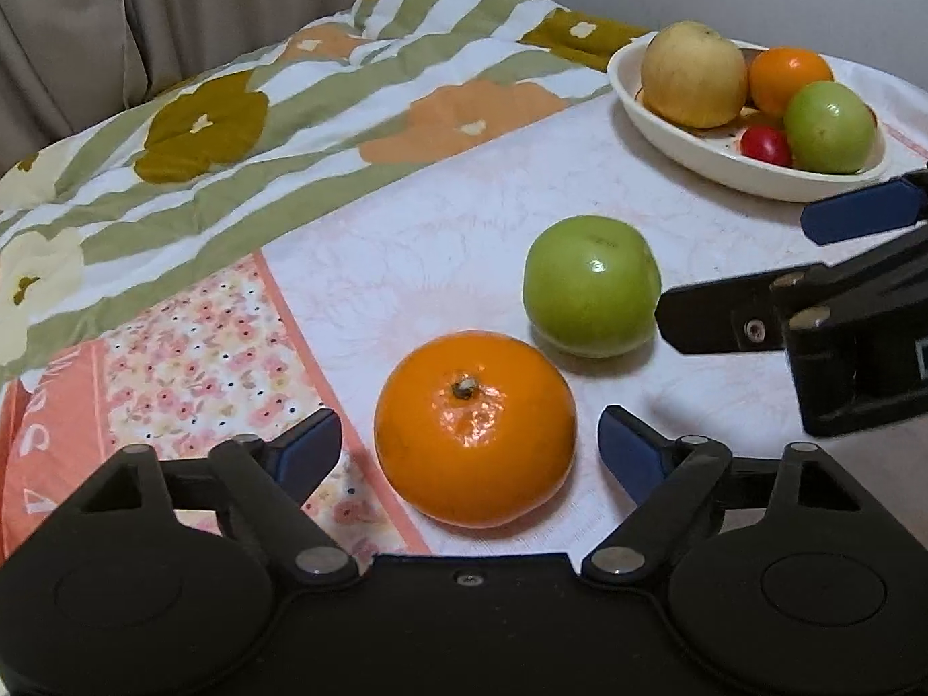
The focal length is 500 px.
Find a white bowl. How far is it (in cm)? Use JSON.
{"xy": [707, 152], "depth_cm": 22.4}
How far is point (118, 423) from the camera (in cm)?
18.8
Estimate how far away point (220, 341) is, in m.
0.216
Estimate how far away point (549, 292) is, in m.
0.168
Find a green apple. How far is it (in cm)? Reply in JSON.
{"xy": [592, 280], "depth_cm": 16.3}
